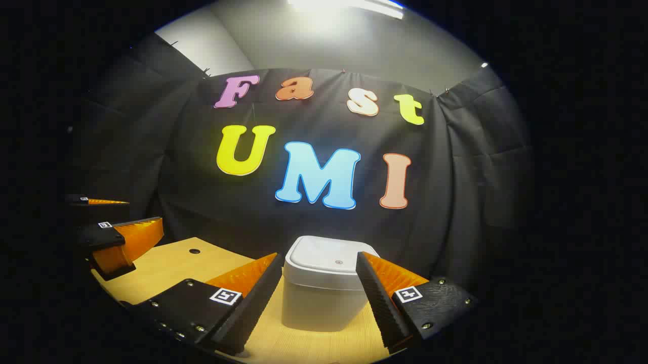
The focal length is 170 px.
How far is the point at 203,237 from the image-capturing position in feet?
2.12

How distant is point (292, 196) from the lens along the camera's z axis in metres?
0.66

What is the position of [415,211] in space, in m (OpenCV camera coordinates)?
(0.464, 0.142, 0.686)

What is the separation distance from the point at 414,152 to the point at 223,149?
96.0 centimetres

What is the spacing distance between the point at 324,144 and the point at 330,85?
0.44 metres

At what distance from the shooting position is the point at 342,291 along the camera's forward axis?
222mm

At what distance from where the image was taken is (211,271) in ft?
1.30

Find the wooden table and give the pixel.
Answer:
(172, 268)

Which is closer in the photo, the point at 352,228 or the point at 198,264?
the point at 198,264

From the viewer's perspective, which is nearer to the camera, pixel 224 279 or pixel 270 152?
pixel 224 279

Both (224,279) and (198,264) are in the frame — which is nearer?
(224,279)

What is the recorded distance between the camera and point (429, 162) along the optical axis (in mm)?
707

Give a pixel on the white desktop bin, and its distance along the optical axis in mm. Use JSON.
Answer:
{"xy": [324, 298], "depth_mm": 221}

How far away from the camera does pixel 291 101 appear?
727 mm

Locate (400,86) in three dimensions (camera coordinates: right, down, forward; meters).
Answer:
(0.520, -0.732, 0.772)

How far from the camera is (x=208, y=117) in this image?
0.68 meters

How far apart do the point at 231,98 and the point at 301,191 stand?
0.73m

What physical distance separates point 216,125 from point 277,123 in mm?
352

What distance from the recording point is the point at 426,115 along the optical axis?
749 mm
